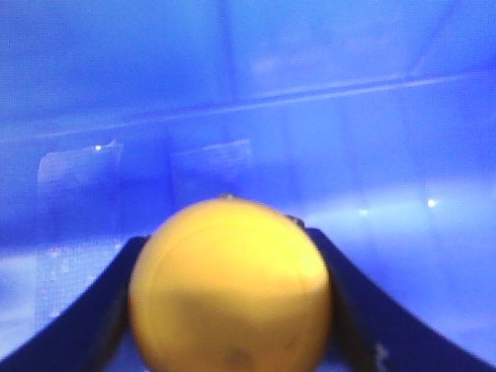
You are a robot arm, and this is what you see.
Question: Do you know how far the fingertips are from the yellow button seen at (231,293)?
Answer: 3.0cm.

